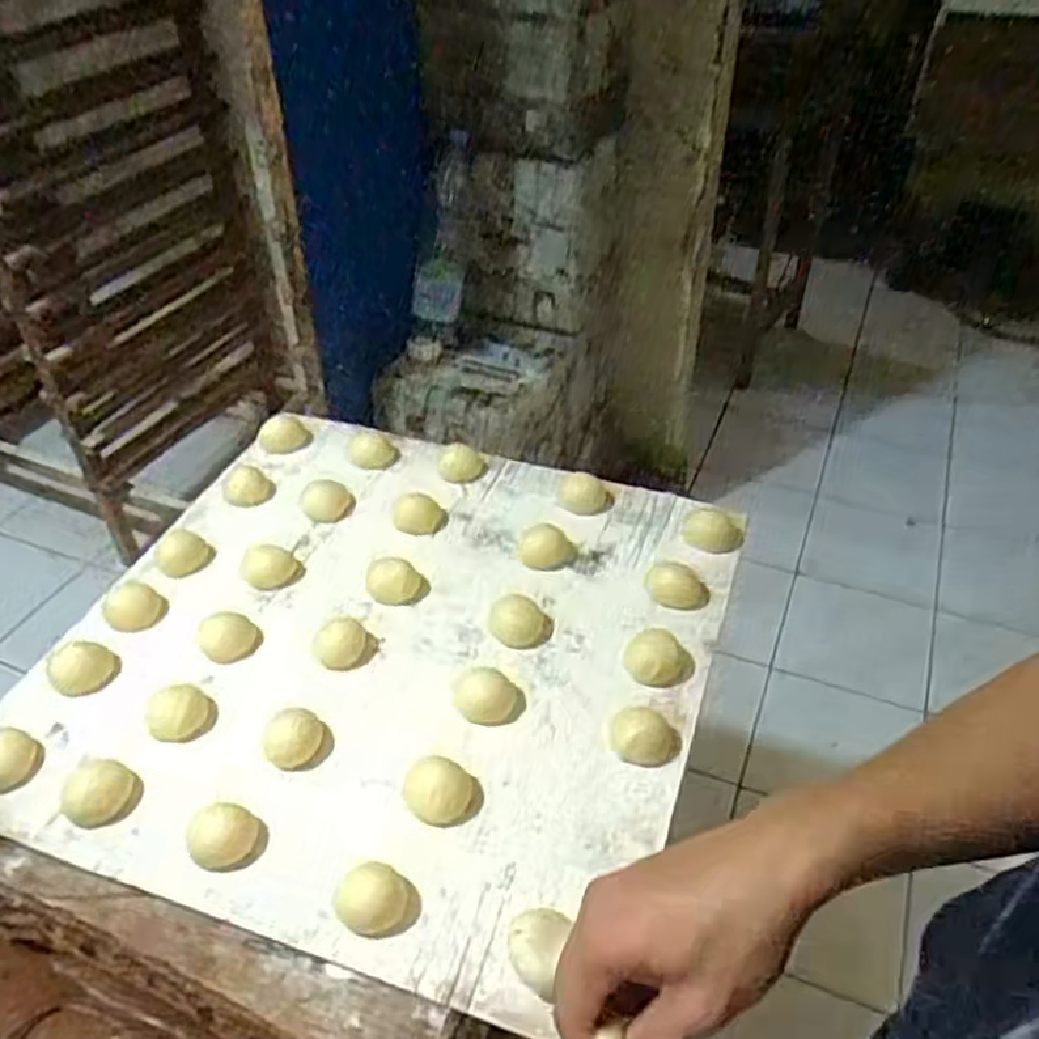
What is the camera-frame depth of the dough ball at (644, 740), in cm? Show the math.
Edges: (608, 737), (680, 737)
Physical size across the line of sight ~ 5.9 cm
Apparent size = 680 - 608 = 72 px
Focal length ~ 900 px
Depth = focal length * physical size / apparent size = 900 * 5.9 / 72 = 73.8 cm
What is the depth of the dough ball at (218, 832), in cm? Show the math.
Edges: (185, 836), (261, 836)
Physical size across the line of sight ~ 5.6 cm
Apparent size = 261 - 185 = 76 px
Depth = focal length * physical size / apparent size = 900 * 5.6 / 76 = 66.3 cm
